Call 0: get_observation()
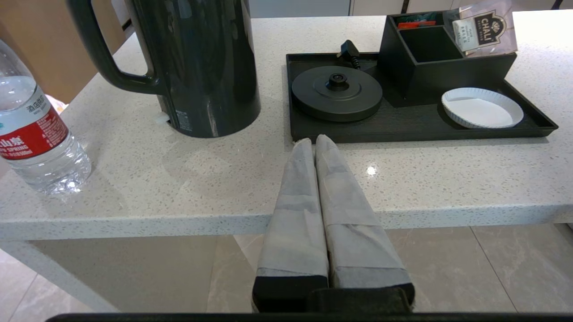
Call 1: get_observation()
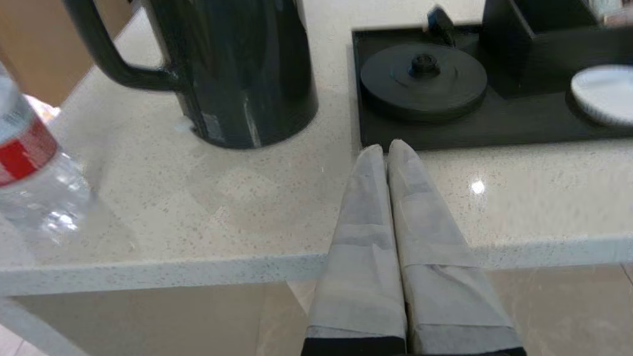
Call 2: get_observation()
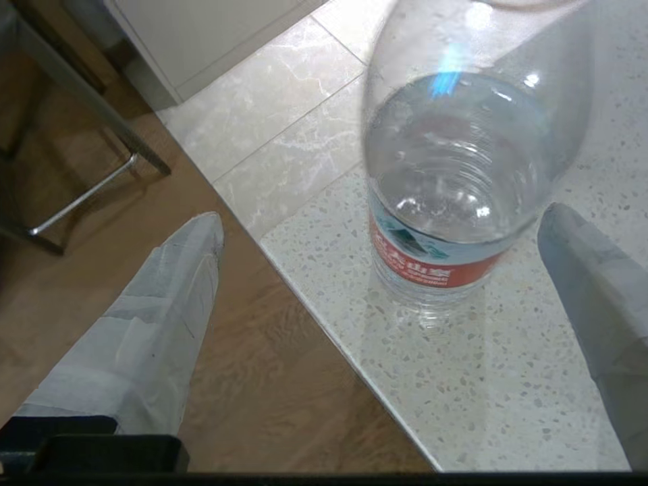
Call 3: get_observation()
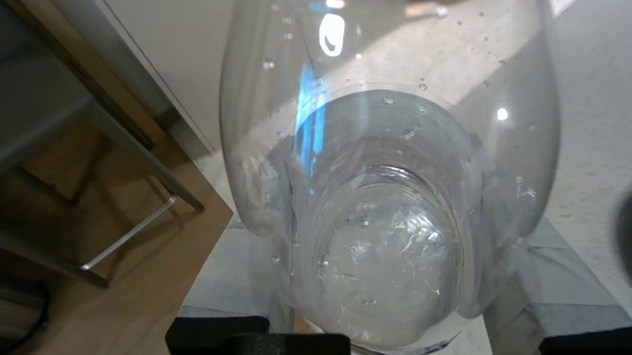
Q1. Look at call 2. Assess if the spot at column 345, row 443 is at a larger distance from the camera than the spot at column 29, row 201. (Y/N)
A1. N.

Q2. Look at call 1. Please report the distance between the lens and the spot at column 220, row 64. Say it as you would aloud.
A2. Thirteen inches.

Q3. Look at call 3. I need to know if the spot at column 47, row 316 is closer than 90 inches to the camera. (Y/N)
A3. Y.

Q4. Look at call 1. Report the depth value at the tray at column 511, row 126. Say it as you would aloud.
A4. Sixteen inches.

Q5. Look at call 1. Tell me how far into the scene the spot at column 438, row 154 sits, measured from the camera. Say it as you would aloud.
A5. Fifteen inches.

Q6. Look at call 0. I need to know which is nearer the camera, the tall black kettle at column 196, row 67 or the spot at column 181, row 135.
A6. The tall black kettle at column 196, row 67.

